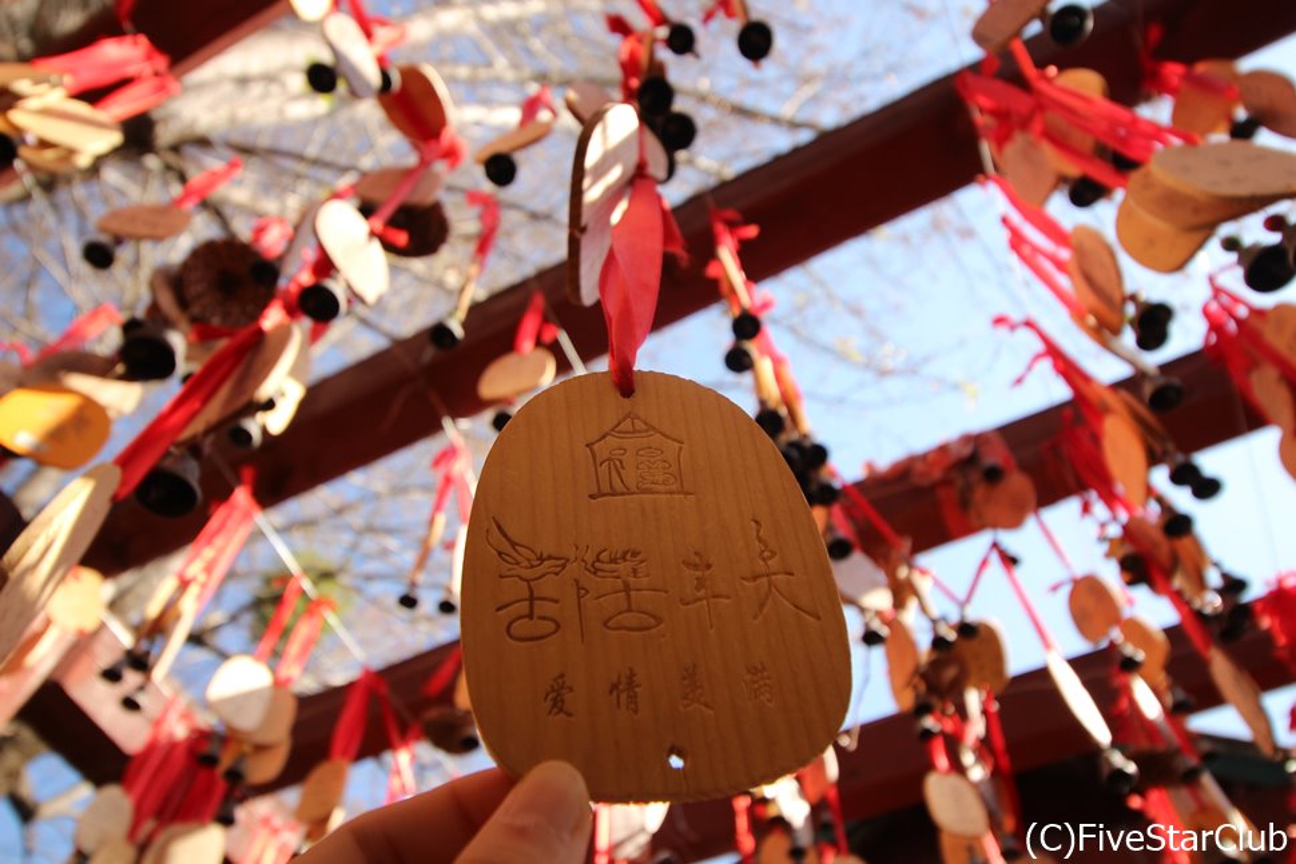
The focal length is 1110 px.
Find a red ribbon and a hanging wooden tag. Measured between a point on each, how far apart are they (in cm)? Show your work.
Red ribbon: pixel (636, 275), depth ≈ 29.3 cm
Hanging wooden tag: pixel (651, 596), depth ≈ 24.9 cm
Difference in the image plane ≈ 7.8 cm
Depth difference = 29.3 − 24.9 = 4.4 cm
Total distance = √(difference in the image plane² + depth difference²) = √(7.8² + 4.4²) = 9.0 cm
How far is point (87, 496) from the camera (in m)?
0.339
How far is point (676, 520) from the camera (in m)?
0.263
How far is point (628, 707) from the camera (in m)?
0.236
